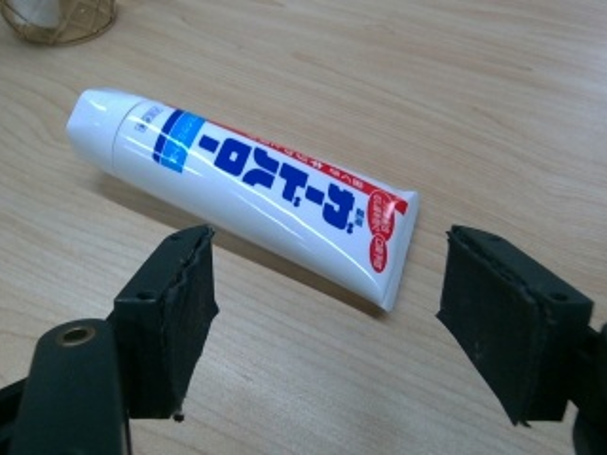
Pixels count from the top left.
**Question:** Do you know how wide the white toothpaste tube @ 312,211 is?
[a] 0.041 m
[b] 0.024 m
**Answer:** a

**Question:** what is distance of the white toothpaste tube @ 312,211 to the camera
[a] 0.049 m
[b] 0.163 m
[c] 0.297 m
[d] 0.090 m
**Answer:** b

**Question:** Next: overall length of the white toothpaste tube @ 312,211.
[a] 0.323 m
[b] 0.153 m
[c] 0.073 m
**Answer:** b

